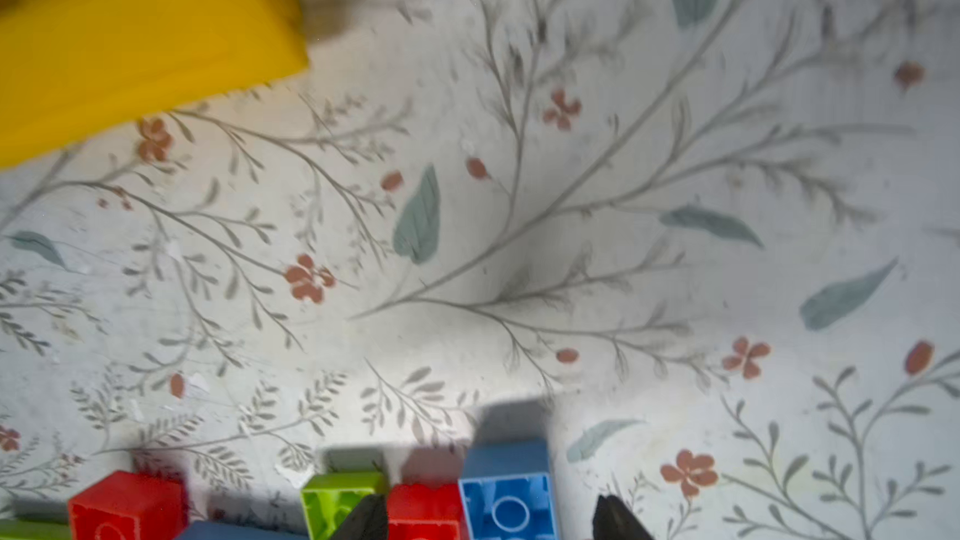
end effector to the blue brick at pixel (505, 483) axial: 3.2 centimetres
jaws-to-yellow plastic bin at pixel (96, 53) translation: Left 10.8 centimetres / up 10.0 centimetres / forward 5.4 centimetres
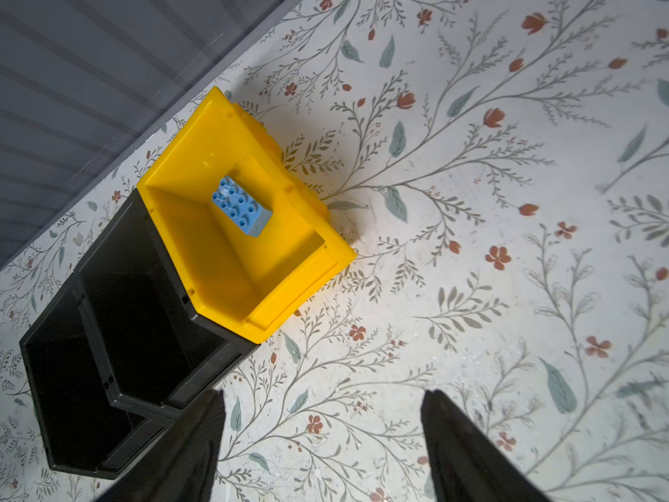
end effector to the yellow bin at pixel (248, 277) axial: 18.7 centimetres
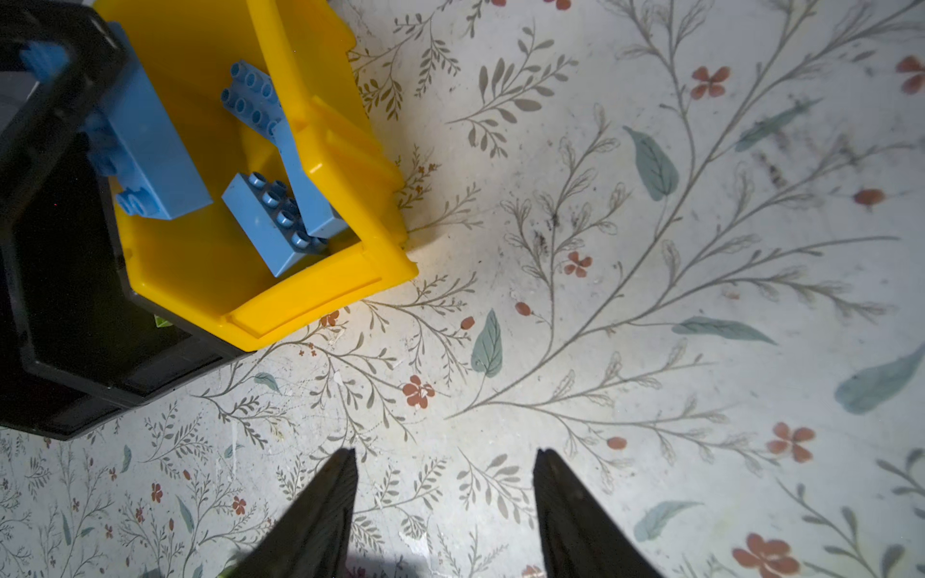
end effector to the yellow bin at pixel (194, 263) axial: 9.8 centimetres
